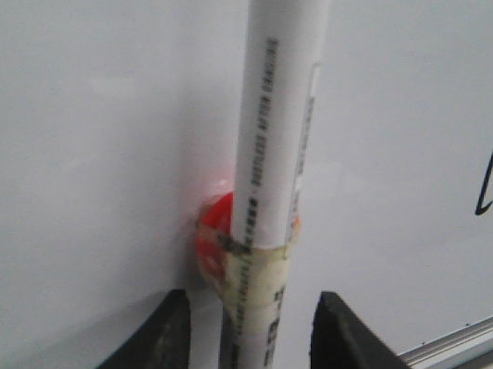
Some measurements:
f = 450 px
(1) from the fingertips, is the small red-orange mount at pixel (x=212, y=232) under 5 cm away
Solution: Yes
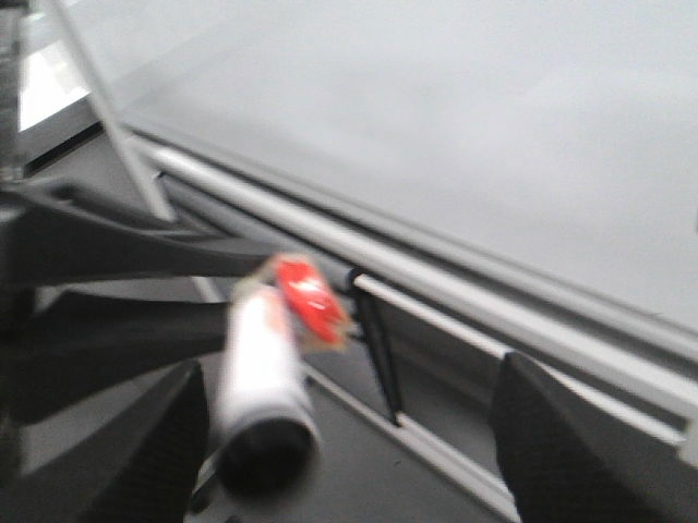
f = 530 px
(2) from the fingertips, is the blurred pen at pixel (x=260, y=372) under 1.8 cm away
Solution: No
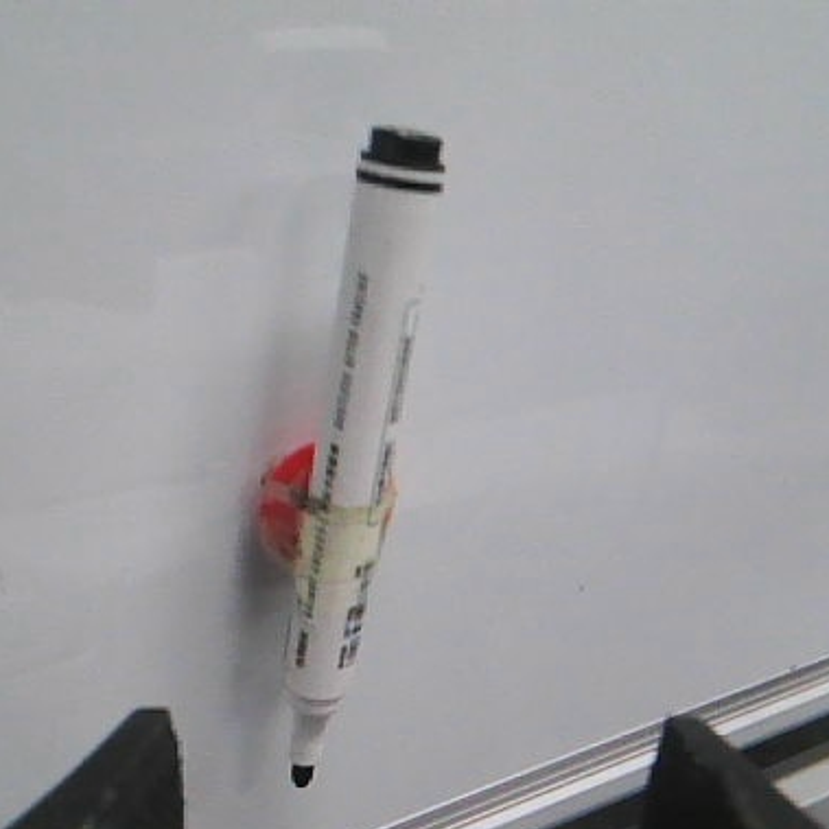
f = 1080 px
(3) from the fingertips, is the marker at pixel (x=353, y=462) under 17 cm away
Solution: Yes
